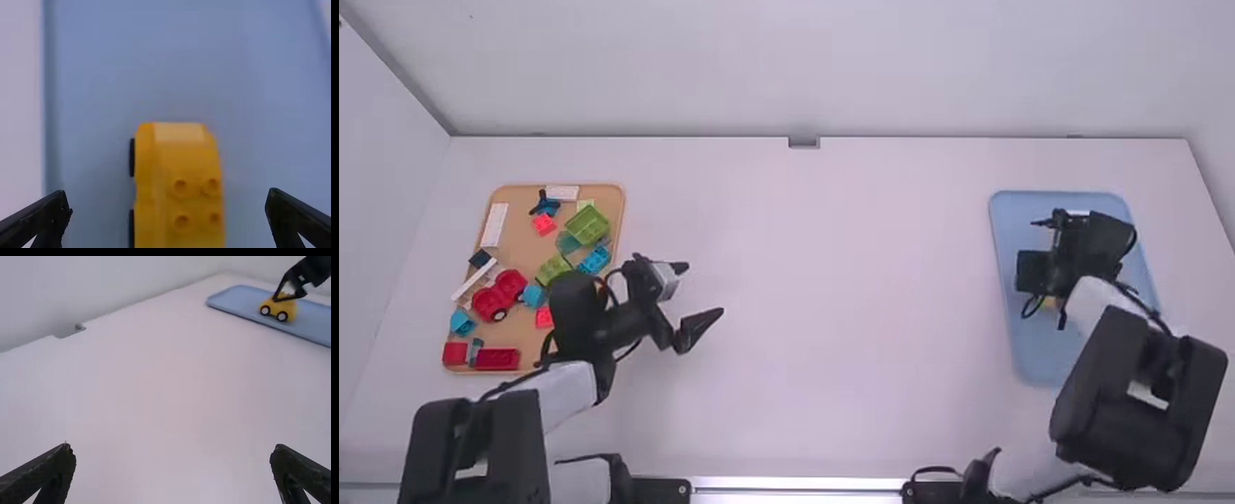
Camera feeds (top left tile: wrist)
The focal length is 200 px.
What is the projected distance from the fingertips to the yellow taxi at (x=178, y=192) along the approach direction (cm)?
I'd say 1.7 cm.
